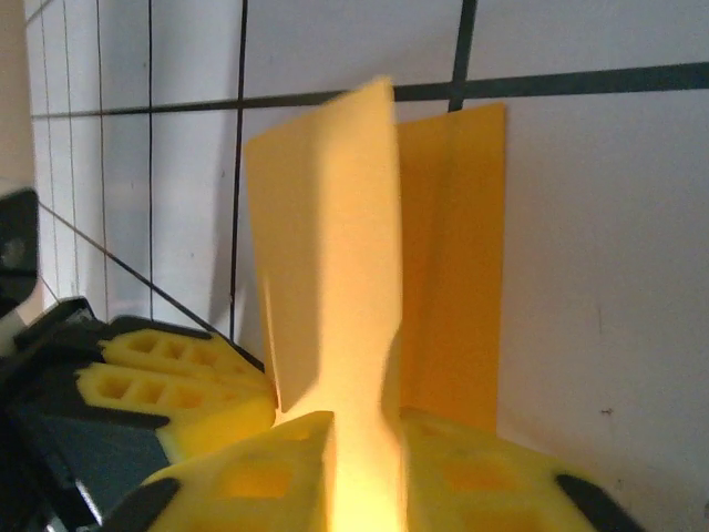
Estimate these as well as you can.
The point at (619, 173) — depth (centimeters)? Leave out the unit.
7.7

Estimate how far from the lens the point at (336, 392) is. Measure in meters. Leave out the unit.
0.130

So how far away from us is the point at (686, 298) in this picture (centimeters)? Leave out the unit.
7.2

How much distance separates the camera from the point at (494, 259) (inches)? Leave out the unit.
3.8

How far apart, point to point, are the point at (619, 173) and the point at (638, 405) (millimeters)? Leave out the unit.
42

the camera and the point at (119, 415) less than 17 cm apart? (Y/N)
Y

